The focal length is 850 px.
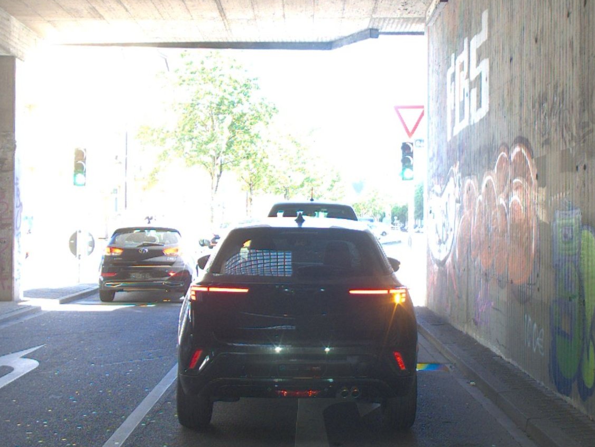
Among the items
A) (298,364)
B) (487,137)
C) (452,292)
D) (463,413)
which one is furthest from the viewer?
(452,292)

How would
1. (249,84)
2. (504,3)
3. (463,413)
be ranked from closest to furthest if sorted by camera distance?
1. (463,413)
2. (504,3)
3. (249,84)

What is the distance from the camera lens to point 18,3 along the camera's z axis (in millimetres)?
13679

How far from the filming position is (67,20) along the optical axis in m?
14.9

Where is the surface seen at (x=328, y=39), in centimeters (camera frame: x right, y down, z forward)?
(61, -341, 1663)

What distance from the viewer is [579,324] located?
22.1 feet

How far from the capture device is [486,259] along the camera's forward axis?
10223mm

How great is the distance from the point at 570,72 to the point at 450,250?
19.3 ft

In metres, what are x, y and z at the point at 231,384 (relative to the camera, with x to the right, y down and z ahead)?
(-0.45, 1.05, 5.90)

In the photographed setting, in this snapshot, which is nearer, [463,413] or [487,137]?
[463,413]

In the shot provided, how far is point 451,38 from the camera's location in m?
12.7

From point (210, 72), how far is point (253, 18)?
3932cm

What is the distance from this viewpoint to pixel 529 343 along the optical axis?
328 inches

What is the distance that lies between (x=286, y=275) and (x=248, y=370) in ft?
2.16

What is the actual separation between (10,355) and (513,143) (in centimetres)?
595

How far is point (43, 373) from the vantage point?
8544 millimetres

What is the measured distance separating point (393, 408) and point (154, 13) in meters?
10.1

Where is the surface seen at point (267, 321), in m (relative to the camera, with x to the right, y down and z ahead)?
(-0.21, 0.63, 5.86)

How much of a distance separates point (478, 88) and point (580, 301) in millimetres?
4549

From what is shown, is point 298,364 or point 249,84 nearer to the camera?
point 298,364

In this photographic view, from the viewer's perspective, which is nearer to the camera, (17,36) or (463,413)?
(463,413)

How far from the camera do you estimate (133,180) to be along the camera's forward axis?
61.2 m

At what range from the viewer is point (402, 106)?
18896mm
